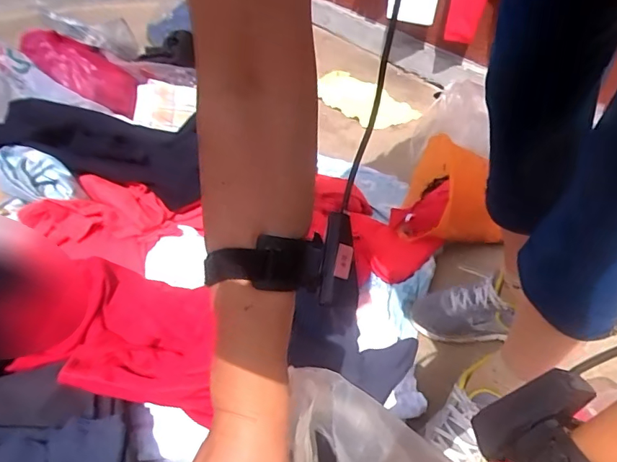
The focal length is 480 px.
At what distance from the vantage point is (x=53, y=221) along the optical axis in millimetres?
828

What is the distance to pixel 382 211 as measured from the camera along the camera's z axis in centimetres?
113.3

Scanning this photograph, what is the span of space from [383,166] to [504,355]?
2.652 feet

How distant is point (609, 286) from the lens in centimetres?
45.2

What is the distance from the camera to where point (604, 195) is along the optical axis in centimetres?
43.9

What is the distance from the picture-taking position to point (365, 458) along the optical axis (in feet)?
1.436

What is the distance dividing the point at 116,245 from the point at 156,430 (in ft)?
1.120

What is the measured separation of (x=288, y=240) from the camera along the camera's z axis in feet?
1.050

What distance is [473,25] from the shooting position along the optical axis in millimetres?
1526

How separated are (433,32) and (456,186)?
1151 millimetres

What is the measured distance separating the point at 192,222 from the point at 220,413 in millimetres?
725

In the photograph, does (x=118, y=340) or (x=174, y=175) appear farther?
(x=174, y=175)

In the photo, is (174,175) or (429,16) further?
(429,16)

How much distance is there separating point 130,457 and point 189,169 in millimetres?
695

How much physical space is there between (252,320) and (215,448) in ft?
0.268

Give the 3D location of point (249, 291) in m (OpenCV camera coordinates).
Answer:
(-0.038, 0.039, 0.309)

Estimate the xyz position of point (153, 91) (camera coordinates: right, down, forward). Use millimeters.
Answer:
(-427, -384, 1320)

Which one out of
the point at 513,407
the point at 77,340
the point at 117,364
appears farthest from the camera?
the point at 77,340

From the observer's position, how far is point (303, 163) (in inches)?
12.99

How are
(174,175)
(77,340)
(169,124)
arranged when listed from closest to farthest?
(77,340) → (174,175) → (169,124)

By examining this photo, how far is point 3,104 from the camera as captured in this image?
1.293 m

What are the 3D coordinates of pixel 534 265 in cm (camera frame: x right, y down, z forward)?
(25.4, 3.9, 53.9)

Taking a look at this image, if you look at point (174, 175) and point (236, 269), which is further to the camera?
point (174, 175)
